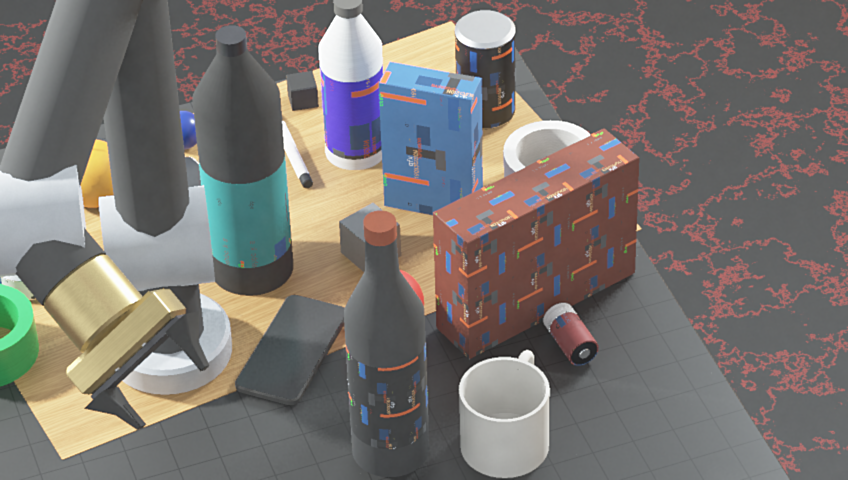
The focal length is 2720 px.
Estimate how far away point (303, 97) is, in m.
3.055
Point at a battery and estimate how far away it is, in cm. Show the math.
Position in the image: (571, 334)
Endpoints: (552, 307), (589, 361)
Size in the image = sqrt((589 - 552)**2 + (361 - 307)**2) = 65 px
Physical size ~ 6.8 cm
Depth = focal length * physical size / size in the image = 2720 * 6.8 / 65 = 284.6 cm
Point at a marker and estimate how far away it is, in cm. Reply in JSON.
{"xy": [296, 159], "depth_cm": 298.5}
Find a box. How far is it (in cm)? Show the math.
Position in the image: (535, 242)
Endpoints: (435, 293), (637, 192)
Size in the image = sqrt((637 - 435)**2 + (293 - 192)**2) = 226 px
Physical size ~ 23.1 cm
Depth = focal length * physical size / size in the image = 2720 * 23.1 / 226 = 278.0 cm
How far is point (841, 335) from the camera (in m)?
3.908
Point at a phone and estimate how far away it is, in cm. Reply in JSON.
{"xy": [291, 350], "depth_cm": 277.1}
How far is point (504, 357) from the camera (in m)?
2.657
